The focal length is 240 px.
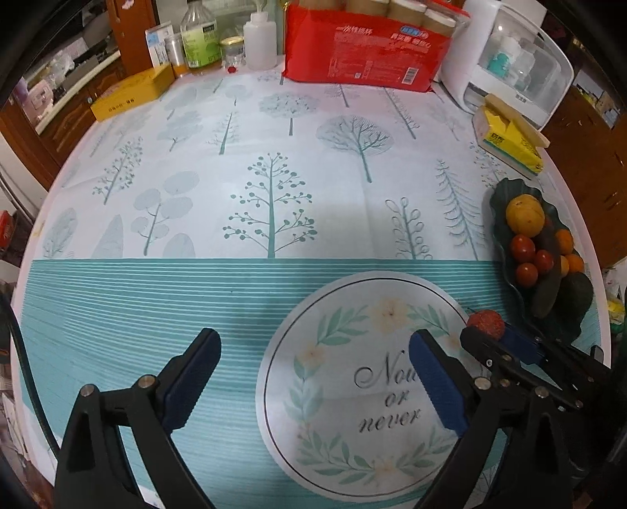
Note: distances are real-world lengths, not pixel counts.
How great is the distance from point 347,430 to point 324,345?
0.228 feet

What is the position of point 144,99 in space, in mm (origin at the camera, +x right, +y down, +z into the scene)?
(-321, -318, 291)

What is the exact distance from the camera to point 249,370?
162 millimetres

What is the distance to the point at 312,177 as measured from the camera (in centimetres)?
23.1

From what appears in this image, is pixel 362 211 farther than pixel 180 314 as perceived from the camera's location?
Yes

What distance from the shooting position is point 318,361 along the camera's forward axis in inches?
6.61

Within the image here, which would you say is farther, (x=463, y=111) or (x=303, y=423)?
(x=463, y=111)

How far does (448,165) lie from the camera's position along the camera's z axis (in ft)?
0.853

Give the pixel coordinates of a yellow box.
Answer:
(133, 94)

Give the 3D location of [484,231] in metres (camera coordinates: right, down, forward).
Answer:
(0.197, -0.038, 0.223)

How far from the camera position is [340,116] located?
0.279 meters

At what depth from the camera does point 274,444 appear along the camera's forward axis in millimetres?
141

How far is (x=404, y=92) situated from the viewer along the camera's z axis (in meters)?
0.332

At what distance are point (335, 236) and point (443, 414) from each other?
0.537 ft

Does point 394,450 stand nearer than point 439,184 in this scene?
Yes

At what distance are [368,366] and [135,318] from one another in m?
0.200

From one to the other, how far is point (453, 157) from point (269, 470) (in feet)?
1.327

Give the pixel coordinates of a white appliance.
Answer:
[517,67]

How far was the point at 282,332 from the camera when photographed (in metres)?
0.174
